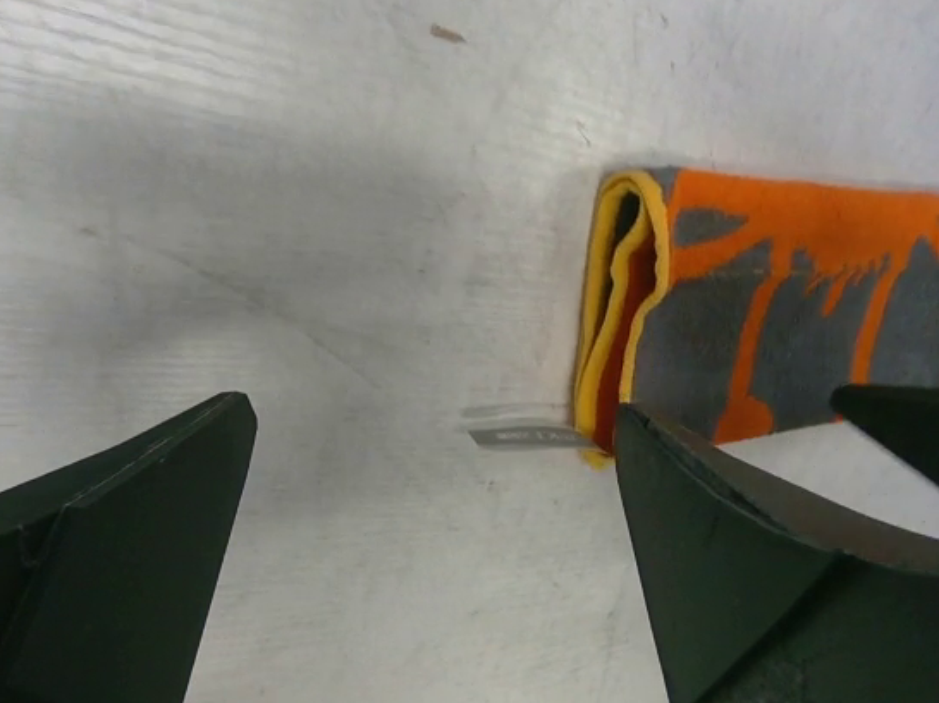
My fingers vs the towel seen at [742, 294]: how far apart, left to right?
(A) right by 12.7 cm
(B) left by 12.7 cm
A
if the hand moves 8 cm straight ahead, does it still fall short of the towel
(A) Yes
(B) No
A
